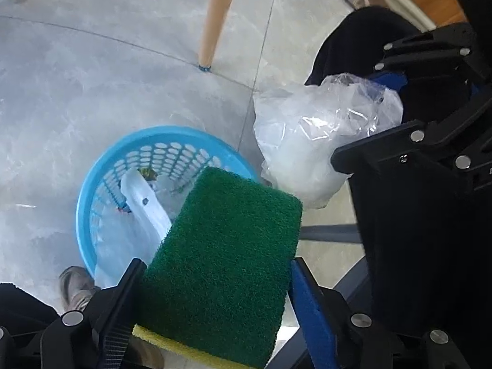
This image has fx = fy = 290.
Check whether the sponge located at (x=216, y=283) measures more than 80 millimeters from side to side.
no
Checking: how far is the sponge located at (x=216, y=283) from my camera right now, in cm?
10.7 centimeters
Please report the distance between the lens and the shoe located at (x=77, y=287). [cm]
48.4 centimeters
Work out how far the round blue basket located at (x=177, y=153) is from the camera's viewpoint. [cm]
46.6 centimeters
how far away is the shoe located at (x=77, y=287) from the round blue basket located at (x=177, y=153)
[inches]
12.7 inches
